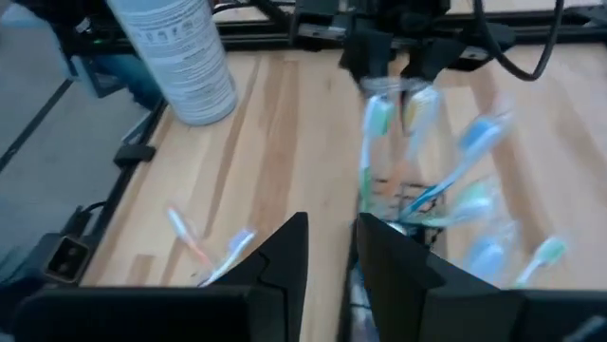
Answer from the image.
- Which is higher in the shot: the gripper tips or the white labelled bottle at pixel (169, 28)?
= the white labelled bottle at pixel (169, 28)
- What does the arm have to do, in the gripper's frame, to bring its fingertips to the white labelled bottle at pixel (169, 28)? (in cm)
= 16.9 to the left, 8.8 up, 29.8 forward
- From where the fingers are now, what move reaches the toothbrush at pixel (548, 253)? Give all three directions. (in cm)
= 24.7 to the right, 13.7 down, 17.6 forward
